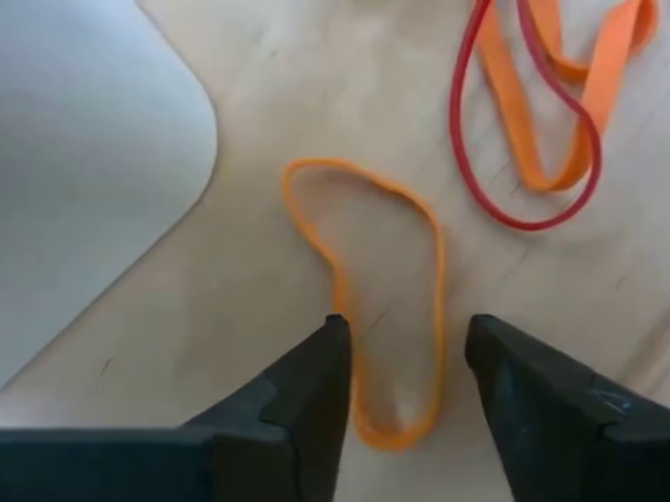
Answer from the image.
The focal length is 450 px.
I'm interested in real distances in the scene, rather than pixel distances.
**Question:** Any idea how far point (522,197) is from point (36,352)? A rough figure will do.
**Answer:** It comes to 137 millimeters.

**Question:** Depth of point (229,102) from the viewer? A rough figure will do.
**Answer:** About 118 millimeters.

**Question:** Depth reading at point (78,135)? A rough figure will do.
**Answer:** Its depth is about 125 millimeters.

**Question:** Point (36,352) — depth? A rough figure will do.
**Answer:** Close to 133 millimeters.

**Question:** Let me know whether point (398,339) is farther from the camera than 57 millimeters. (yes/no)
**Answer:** Yes

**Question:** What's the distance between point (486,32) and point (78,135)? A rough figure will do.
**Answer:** They're about 107 millimeters apart.

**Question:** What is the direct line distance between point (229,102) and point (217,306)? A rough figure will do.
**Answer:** Looks like 53 millimeters.

